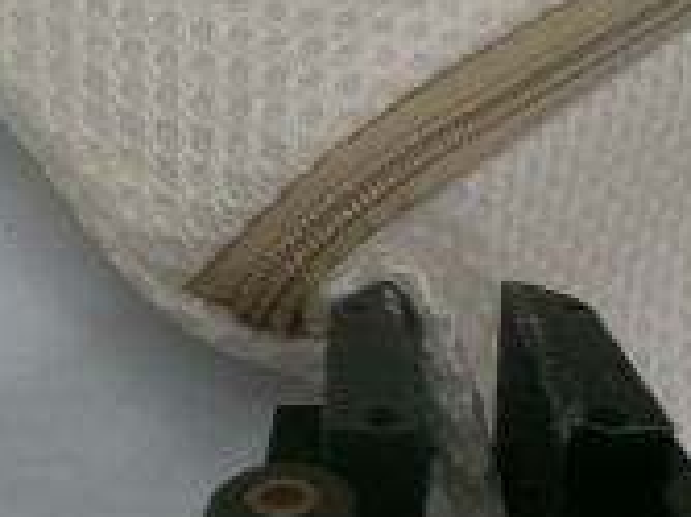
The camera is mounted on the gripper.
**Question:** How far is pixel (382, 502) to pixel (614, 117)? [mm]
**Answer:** 80

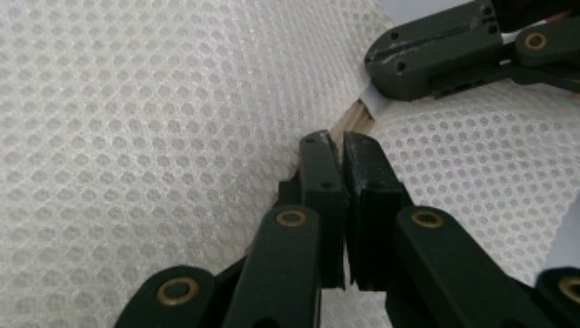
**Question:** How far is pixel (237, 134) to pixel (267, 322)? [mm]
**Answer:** 69

